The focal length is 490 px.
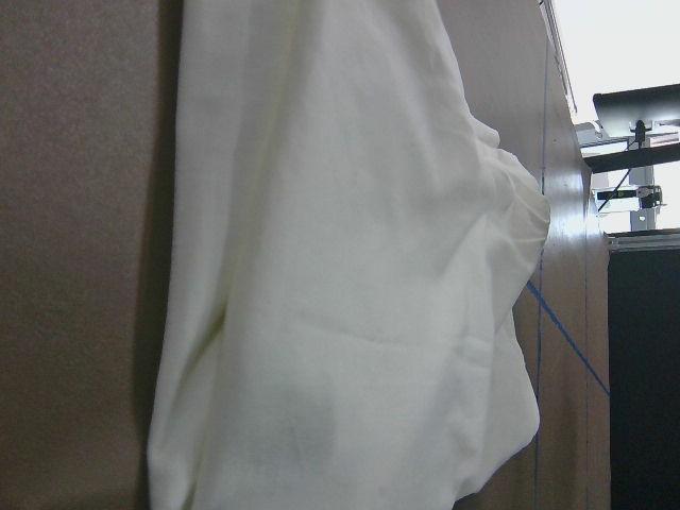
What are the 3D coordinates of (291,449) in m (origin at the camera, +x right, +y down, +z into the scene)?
(-0.016, 0.063, 0.163)

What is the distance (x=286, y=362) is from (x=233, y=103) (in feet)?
0.280

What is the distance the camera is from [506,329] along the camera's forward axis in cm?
38.7

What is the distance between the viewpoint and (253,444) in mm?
150

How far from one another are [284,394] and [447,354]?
0.350 ft

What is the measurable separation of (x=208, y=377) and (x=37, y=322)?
0.157 feet

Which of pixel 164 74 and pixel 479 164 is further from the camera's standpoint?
pixel 479 164

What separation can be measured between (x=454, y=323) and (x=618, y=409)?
114.8 cm

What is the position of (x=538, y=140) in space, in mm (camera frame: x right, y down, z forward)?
(248, -147, 620)

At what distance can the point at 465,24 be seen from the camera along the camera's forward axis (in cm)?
39.1

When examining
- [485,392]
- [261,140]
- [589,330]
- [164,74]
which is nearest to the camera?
[164,74]

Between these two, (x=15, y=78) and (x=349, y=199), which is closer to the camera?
(x=15, y=78)

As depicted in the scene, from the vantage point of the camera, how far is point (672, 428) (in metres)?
1.103

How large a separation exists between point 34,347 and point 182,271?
0.132ft

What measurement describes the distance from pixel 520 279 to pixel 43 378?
305 millimetres

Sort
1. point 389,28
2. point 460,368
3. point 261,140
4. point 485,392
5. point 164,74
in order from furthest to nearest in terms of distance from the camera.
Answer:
point 485,392, point 460,368, point 389,28, point 261,140, point 164,74

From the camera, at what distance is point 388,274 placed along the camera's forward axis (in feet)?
0.691

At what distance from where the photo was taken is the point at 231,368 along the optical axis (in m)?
0.147

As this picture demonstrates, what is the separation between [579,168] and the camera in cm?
94.0

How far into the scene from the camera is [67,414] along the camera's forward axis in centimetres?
11.2

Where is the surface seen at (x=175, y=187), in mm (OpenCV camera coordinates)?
(-46, -20, 138)

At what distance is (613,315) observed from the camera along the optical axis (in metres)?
1.260

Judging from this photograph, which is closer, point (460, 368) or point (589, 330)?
point (460, 368)
